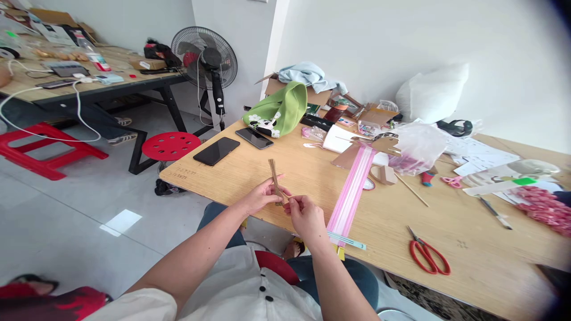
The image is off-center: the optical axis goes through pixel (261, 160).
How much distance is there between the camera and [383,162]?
0.56m

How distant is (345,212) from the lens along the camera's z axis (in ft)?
1.15

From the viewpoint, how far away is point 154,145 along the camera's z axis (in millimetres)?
849

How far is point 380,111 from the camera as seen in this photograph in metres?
0.75

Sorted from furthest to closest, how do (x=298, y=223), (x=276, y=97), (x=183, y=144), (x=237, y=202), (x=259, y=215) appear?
(x=183, y=144) → (x=276, y=97) → (x=259, y=215) → (x=237, y=202) → (x=298, y=223)

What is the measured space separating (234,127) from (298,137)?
287 millimetres

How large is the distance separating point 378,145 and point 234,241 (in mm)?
608

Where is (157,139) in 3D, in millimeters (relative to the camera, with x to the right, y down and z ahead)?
(-663, -177, 893)

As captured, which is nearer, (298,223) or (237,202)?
(298,223)

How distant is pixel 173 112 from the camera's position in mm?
1148

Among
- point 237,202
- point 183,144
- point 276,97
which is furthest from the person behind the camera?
point 183,144

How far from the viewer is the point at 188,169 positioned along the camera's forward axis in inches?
16.76

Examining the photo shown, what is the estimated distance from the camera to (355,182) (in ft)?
1.26

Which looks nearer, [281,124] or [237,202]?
[237,202]

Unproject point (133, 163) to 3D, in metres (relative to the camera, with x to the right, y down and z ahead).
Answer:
(-1.011, 0.041, 1.111)

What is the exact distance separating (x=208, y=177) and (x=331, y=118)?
73.4 centimetres

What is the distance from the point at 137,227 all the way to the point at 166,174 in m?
0.95

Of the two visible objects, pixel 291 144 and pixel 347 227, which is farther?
pixel 291 144

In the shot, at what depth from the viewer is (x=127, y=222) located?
941 mm

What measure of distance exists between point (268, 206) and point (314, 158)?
0.997 ft

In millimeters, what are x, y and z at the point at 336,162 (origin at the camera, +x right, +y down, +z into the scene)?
(284, 14, 524)

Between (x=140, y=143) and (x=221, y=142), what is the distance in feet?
3.25

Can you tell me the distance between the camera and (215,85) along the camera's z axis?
0.94 metres
